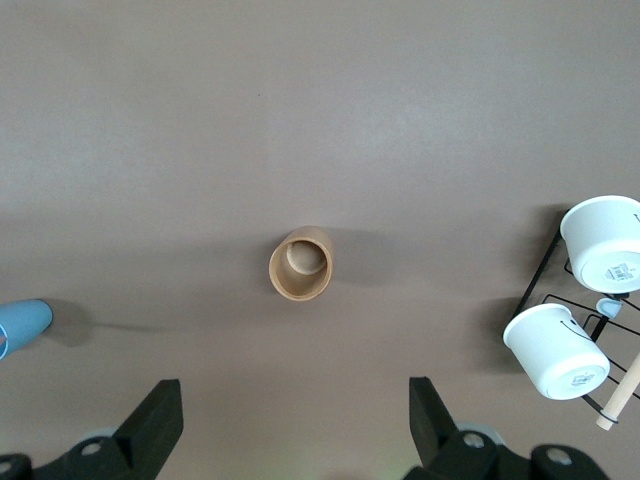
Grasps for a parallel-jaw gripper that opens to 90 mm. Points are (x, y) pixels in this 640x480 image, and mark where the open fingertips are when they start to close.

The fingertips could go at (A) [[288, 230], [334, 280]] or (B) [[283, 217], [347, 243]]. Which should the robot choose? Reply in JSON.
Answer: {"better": "A", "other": "slips"}

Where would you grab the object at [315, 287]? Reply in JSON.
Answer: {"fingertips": [[281, 238], [335, 261]]}

